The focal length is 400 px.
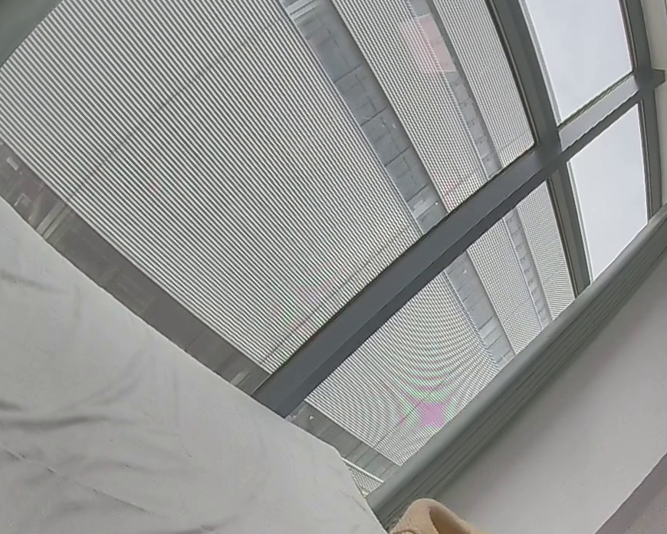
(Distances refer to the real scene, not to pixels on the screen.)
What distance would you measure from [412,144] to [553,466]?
1.68m

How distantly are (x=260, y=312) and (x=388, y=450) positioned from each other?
986 millimetres

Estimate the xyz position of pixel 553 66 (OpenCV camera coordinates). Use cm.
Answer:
(92.8, -95.7, 156.9)

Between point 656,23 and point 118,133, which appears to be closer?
point 118,133

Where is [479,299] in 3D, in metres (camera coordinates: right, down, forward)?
(0.666, 0.137, 1.747)

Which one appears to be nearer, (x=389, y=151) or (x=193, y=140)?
(x=193, y=140)

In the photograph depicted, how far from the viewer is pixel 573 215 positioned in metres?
1.83

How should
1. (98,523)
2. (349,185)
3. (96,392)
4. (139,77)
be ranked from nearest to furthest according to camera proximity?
(98,523) < (96,392) < (139,77) < (349,185)

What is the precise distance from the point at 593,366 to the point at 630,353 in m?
0.23

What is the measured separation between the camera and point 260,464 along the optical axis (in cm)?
96.5

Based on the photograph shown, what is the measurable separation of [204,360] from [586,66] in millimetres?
2137

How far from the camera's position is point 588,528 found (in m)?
1.34

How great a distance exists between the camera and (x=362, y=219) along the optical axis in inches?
59.19

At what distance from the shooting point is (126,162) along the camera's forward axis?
1137mm

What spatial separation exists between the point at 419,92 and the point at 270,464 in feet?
4.33

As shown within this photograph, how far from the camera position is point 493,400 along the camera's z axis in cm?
180.8

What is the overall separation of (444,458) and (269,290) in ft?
4.00

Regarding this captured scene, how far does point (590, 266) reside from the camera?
203.7cm

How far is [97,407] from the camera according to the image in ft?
2.10

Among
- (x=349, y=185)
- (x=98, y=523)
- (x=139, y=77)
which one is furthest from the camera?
(x=349, y=185)

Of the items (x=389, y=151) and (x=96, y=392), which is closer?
(x=96, y=392)

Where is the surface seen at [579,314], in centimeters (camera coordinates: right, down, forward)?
(132.3, 21.5, 187.6)

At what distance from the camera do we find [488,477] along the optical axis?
5.902ft
